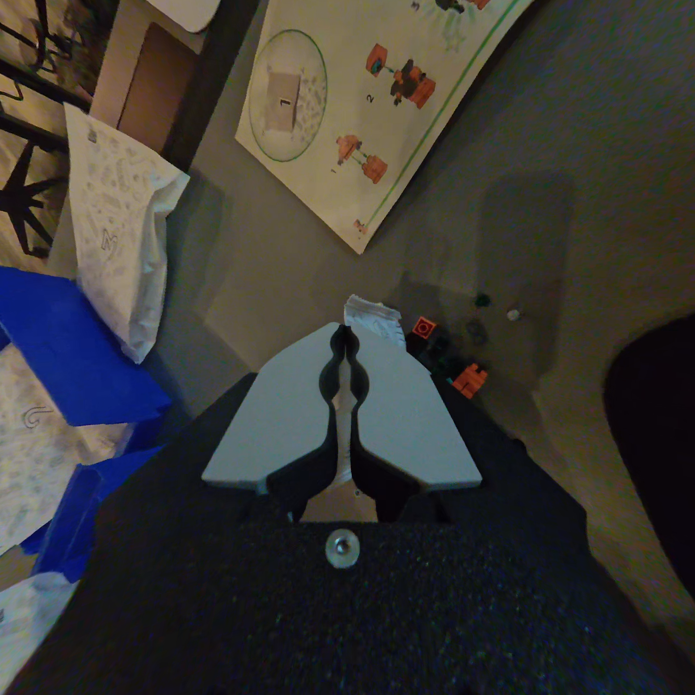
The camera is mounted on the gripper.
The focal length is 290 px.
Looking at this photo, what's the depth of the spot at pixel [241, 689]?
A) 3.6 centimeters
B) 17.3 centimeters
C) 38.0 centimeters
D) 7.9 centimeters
A
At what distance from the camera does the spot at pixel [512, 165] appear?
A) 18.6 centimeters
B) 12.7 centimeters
A
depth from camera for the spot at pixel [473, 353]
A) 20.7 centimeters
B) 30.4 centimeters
A
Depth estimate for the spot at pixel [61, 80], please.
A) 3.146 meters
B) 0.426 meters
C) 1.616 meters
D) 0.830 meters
C
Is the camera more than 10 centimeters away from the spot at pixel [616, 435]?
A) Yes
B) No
A
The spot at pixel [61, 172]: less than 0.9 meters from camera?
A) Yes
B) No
B
